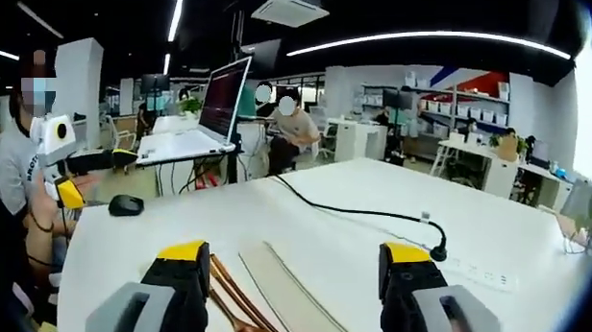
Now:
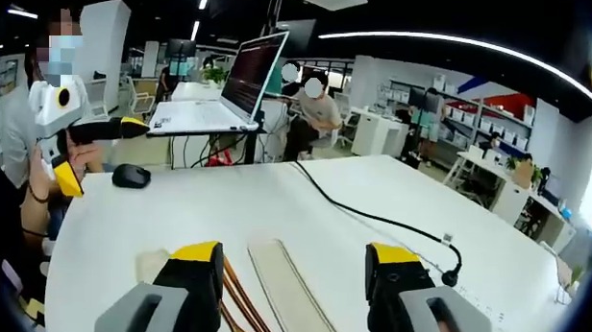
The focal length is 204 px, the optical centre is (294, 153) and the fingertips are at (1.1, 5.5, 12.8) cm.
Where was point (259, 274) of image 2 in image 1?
[252, 274]
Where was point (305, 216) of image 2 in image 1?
[288, 220]
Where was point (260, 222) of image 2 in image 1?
[248, 230]
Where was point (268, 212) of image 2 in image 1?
[254, 221]
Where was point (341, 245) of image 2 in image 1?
[325, 239]
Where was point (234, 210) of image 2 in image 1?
[223, 223]
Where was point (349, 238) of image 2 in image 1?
[332, 233]
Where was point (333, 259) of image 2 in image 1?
[318, 252]
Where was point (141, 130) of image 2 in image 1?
[131, 159]
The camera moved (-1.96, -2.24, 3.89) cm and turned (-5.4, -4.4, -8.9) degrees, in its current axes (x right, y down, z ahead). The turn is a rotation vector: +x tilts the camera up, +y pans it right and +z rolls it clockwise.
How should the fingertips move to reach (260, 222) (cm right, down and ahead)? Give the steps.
Same point in image 1: (248, 230)
Lens distortion: too large to triangulate
Depth by eye: about 34.4 cm
Right of the camera: about -6.0 cm
Down from the camera: about 12.3 cm
Offset = (right, down, depth) - fingertips = (-6.0, 12.3, 34.4) - (1.1, 5.5, 12.8) = (-7.1, 6.8, 21.6) cm
Is that point where the fingertips would close? no
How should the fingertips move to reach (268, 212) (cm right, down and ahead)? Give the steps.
Same point in image 1: (254, 221)
Lens distortion: too large to triangulate
Depth by eye: about 37.6 cm
Right of the camera: about -5.0 cm
Down from the camera: about 11.4 cm
Offset = (right, down, depth) - fingertips = (-5.0, 11.4, 37.6) - (1.1, 5.5, 12.8) = (-6.1, 5.9, 24.8) cm
Is that point where the fingertips would close? no
